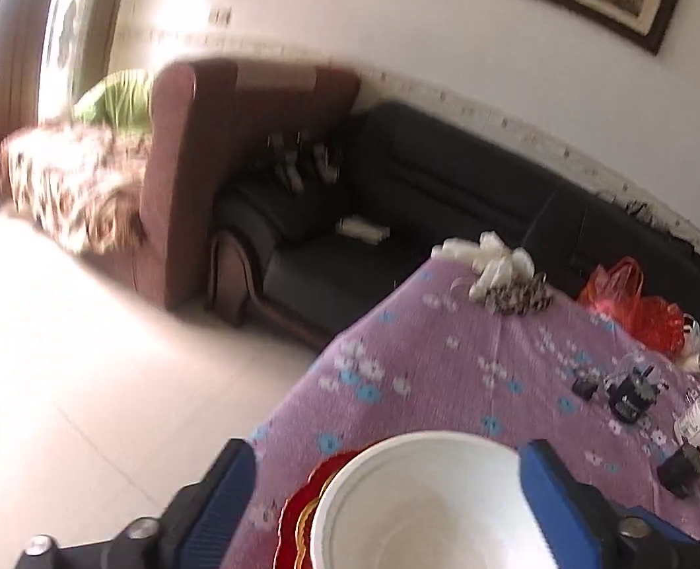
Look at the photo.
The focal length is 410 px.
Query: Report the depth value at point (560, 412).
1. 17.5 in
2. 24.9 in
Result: 1. 17.5 in
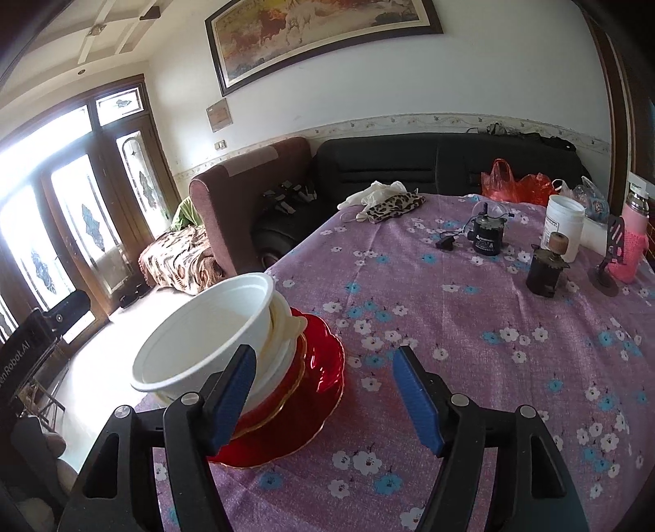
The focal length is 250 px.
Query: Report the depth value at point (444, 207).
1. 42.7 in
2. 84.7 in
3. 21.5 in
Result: 3. 21.5 in
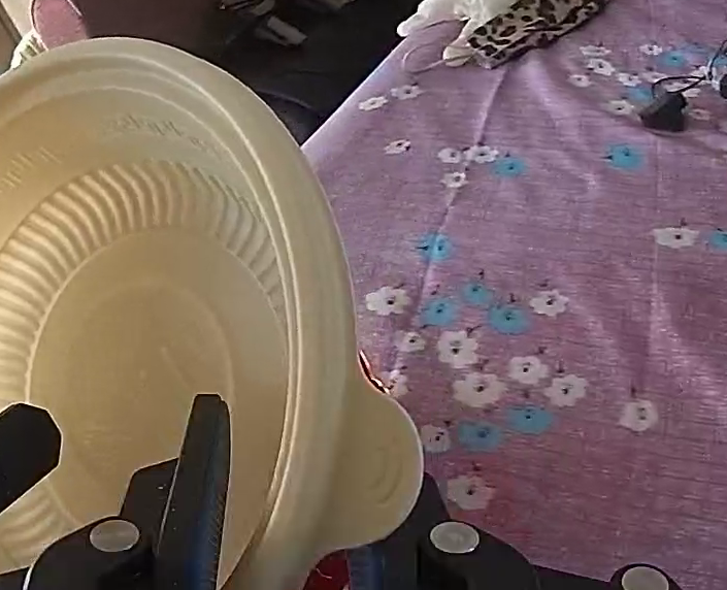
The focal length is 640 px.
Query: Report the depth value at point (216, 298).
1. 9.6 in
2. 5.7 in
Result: 2. 5.7 in
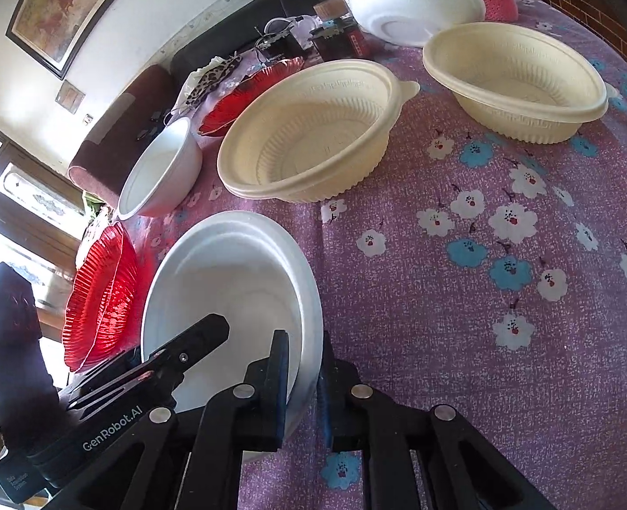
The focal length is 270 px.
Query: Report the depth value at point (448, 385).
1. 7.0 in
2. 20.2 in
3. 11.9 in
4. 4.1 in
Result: 4. 4.1 in
